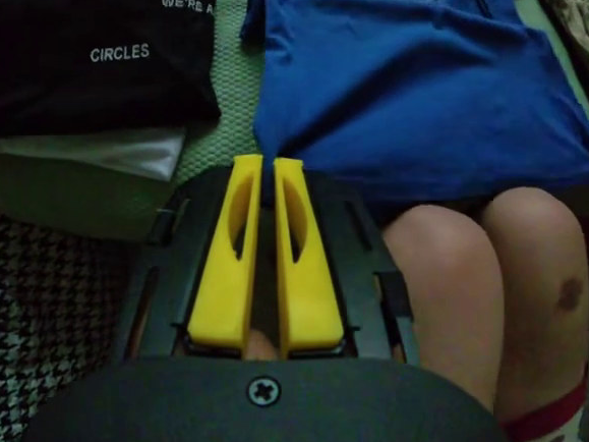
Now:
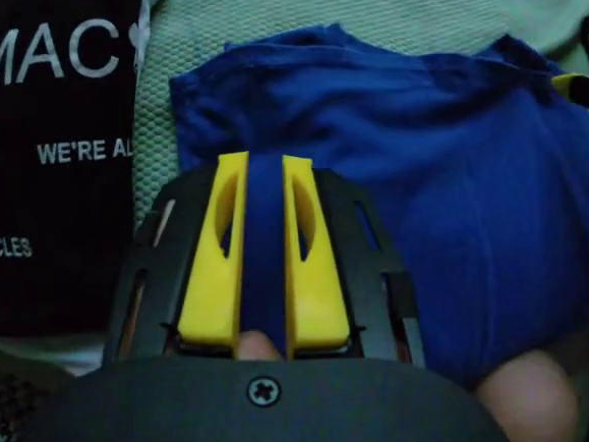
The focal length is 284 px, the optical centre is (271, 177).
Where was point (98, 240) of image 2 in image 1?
[193, 57]
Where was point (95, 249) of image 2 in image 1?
[190, 61]
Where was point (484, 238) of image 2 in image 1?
[446, 78]
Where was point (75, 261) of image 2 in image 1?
[178, 63]
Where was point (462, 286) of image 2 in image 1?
[435, 103]
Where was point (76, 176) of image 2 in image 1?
[185, 18]
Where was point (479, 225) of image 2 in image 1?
[441, 71]
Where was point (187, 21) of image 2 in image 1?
out of view
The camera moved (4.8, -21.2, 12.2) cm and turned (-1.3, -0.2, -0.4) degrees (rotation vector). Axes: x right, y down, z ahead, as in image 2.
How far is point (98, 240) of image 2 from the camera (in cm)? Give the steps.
In image 1: (193, 57)
Lens distortion: too large to triangulate
Depth by eye ≈ 20.8 cm
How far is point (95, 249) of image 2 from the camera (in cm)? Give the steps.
In image 1: (190, 61)
Lens distortion: too large to triangulate
Depth by eye ≈ 20.5 cm
